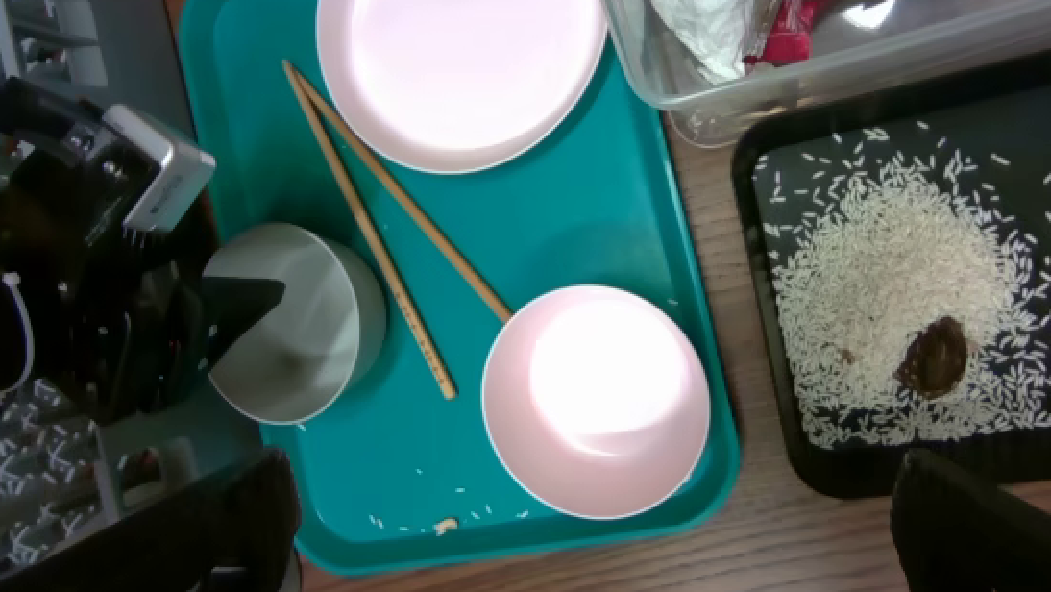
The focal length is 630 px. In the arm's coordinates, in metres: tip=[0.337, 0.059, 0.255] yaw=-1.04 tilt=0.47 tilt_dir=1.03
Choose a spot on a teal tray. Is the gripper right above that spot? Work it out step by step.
Teal tray: pixel (562, 220)
Where the gripper would land: (702, 308)
Offset right in the picture: about -0.084 m
Offset up in the picture: about 0.047 m
Picture right, in the arm's axes = (cos(yaw), sin(yaw)) = (cos(-1.04), sin(-1.04)) = (0.506, -0.862)
Picture up, in the arm's axes = (-sin(yaw), cos(yaw)) = (0.862, 0.506)
Move = offset right * picture right + offset up * picture up = -0.084 * (0.506, -0.862) + 0.047 * (0.862, 0.506) = (-0.002, 0.096) m
Goal = tip + move = (0.337, 0.059) + (-0.002, 0.096) = (0.335, 0.155) m
Length of the move = sqrt((-0.002)^2 + 0.096^2) = 0.096 m
Lined up (within 0.02 m)? 0.096 >= 0.02, so no
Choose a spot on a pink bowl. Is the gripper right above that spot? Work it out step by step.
Pink bowl: pixel (594, 383)
Where the gripper would land: (702, 308)
Offset right in the picture: about -0.060 m
Offset up in the picture: about -0.046 m
Picture right, in the arm's axes = (cos(yaw), sin(yaw)) = (cos(-1.04), sin(-1.04)) = (0.506, -0.862)
Picture up, in the arm's axes = (-sin(yaw), cos(yaw)) = (0.862, 0.506)
Move = offset right * picture right + offset up * picture up = -0.060 * (0.506, -0.862) + (-0.046) * (0.862, 0.506) = (-0.070, 0.028) m
Goal = tip + move = (0.337, 0.059) + (-0.070, 0.028) = (0.267, 0.087) m
Length of the move = sqrt((-0.070)^2 + 0.028^2) = 0.075 m
Lined up (within 0.02 m)? 0.075 >= 0.02, so no
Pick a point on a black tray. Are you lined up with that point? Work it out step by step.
Black tray: pixel (996, 108)
Where the gripper would land: (702, 308)
Offset right in the picture: about 0.141 m
Offset up in the picture: about 0.103 m
Picture right, in the arm's axes = (cos(yaw), sin(yaw)) = (cos(-1.04), sin(-1.04)) = (0.506, -0.862)
Picture up, in the arm's axes = (-sin(yaw), cos(yaw)) = (0.862, 0.506)
Move = offset right * picture right + offset up * picture up = 0.141 * (0.506, -0.862) + 0.103 * (0.862, 0.506) = (0.160, -0.069) m
Goal = tip + move = (0.337, 0.059) + (0.160, -0.069) = (0.497, -0.010) m
Length of the move = sqrt(0.160^2 + (-0.069)^2) = 0.174 m
Lined up (within 0.02 m)? 0.174 >= 0.02, so no
